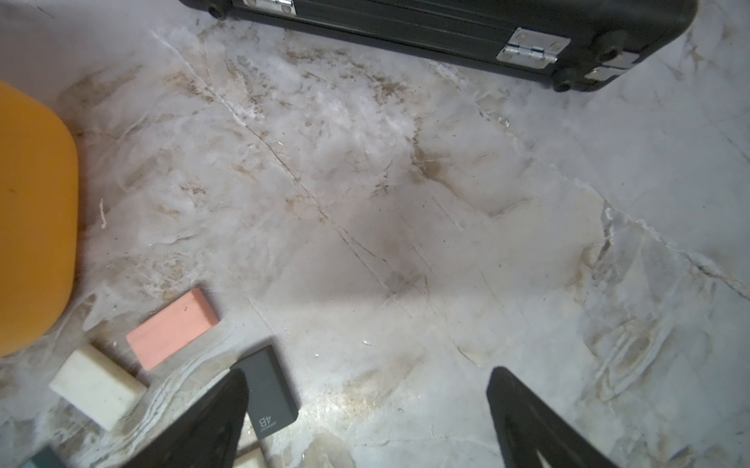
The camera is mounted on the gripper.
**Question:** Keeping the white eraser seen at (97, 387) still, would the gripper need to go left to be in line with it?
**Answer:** Yes.

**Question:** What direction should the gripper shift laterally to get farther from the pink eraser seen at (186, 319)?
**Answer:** right

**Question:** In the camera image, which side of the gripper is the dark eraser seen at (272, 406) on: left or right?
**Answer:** left

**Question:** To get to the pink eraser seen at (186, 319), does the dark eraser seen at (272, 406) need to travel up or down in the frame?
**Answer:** up

